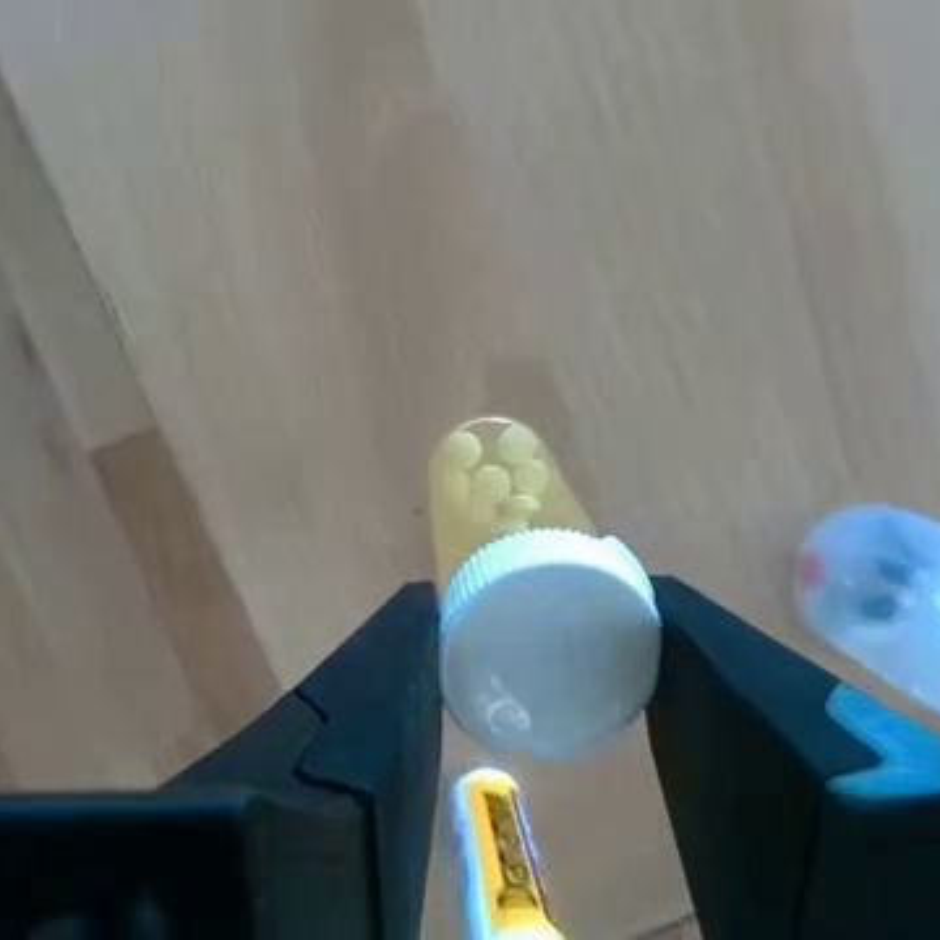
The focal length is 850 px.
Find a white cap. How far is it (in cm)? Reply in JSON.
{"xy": [549, 630], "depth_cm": 9.3}
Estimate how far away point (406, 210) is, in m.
0.17
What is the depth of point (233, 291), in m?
0.17
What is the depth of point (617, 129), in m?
0.17
